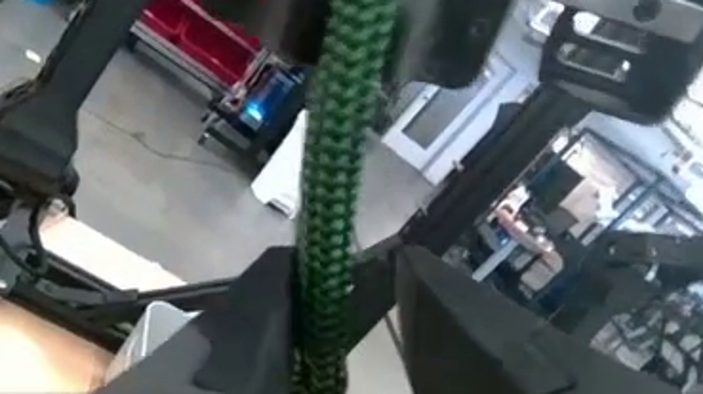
1. Is point (195, 267) less than 4 metres from the camera?
1) No
2) Yes
2) Yes
2. How far does point (561, 221) lie from the point of view of this shot?
1) 2.3 metres
2) 4.8 metres
2) 4.8 metres
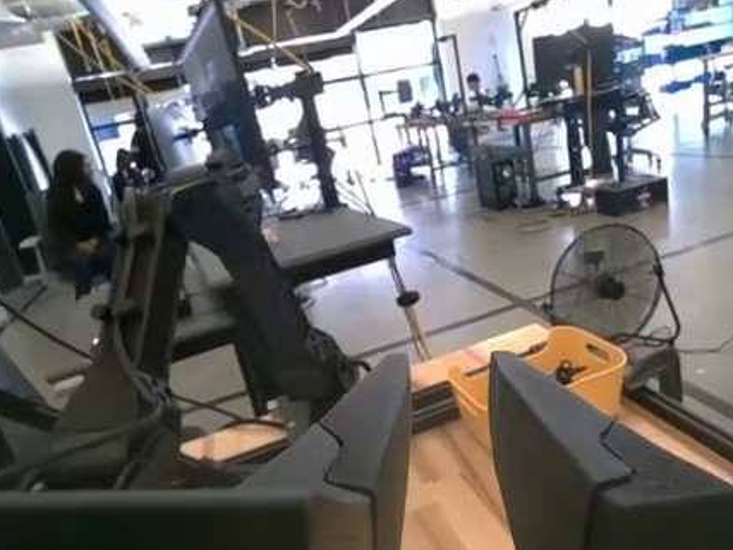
3. Is point (507, 153) less than 3.4 metres from the camera?
1) No
2) Yes
1) No
4. How far does point (569, 363) lie from the point of view of this shot?
1) 0.8 metres
2) 1.4 metres
1) 0.8 metres
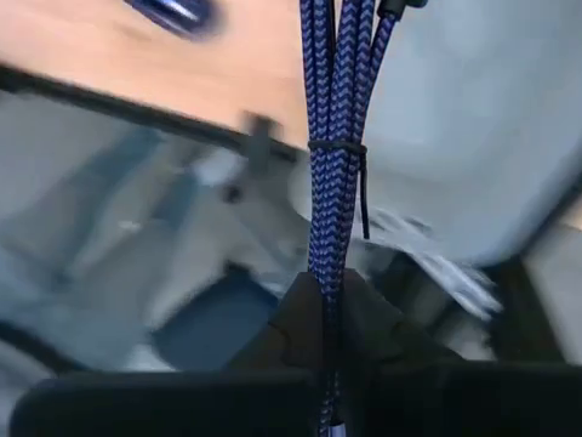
5. Is point (212, 79) less than 0.4 metres from the camera?
1) No
2) Yes
2) Yes
6. How far does point (143, 108) lie from the point of view of this shot?
1) 0.2 metres
2) 0.3 metres
3) 0.1 metres
2) 0.3 metres
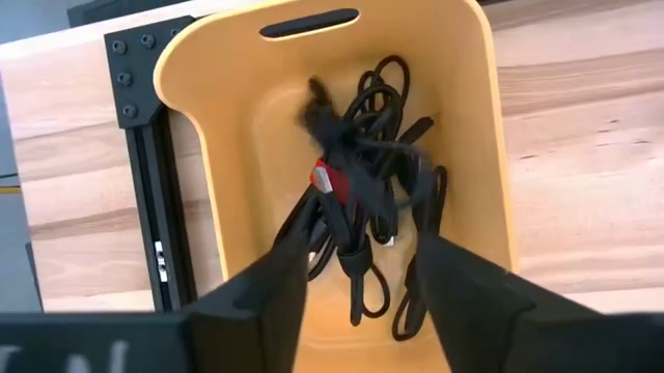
7. Is point (414, 232) less than 0.3 metres from the camera?
1) No
2) Yes
2) Yes
8. How far does point (499, 36) lie from the point of view of this shot?
1) 0.1 metres
2) 0.2 metres
2) 0.2 metres
